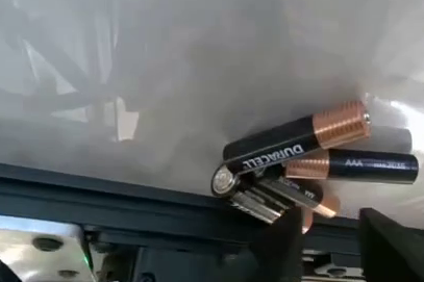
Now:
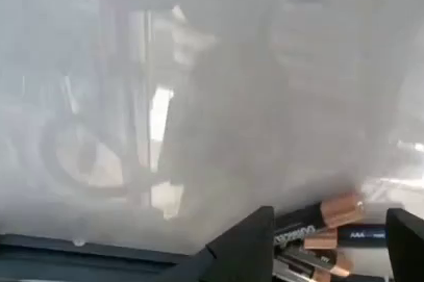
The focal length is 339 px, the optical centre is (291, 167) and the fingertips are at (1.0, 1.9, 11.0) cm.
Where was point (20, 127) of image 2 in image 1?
out of view
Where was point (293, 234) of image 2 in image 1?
[273, 156]
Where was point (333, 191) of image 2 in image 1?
[328, 104]
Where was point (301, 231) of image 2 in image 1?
[285, 152]
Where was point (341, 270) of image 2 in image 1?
[326, 209]
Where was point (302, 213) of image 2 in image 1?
[286, 130]
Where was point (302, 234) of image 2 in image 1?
[286, 157]
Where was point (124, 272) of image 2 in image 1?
[49, 202]
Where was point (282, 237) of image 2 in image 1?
[259, 160]
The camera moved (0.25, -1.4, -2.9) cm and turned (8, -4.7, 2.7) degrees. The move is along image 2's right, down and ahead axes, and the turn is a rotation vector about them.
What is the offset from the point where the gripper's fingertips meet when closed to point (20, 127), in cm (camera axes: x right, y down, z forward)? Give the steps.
In image 1: out of view, so can't triangulate
Estimated depth: about 9.9 cm
Right of the camera = (x - centre x) * depth / focal length = (20 - 291) * 9.9 / 339 = -7.9 cm
Down from the camera = (y - centre y) * depth / focal length = (127 - 167) * 9.9 / 339 = -1.2 cm
Offset = (right, down, depth) - fingertips = (-7.9, -1.2, 9.9) - (1.0, 1.9, 11.0) = (-8.9, -3.1, -1.1) cm
If I closed now, would that point be between the fingertips? no
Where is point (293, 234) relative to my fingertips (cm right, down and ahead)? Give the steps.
In image 1: (273, 156)
Lens distortion: small
Without the rotation = (273, 156) rotated by (-8, 4.7, -2.7) degrees = (301, 204)
Shift in y = 204 - 234 = -30 px
Pixels from centre = 204 - 167 = 37 px
Depth = (focal length * move down - pixels from centre * move ahead) / shift = (339 * (-1.4) - 37 * (-2.9)) / (-30) = (-474.6 - (-107.3)) / (-30) = -367.3 / (-30) = 12.2 cm
Right of the camera = (x - centre x) * depth / focal length = (293 - 291) * 12.2 / 339 = 0.1 cm
Down from the camera = (y - centre y) * depth / focal length = (234 - 167) * 12.2 / 339 = 2.4 cm
Offset = (right, down, depth) - fingertips = (0.1, 2.4, 12.2) - (1.0, 1.9, 11.0) = (-0.9, 0.5, 1.2) cm
If I closed now, would that point be between the fingertips? maybe
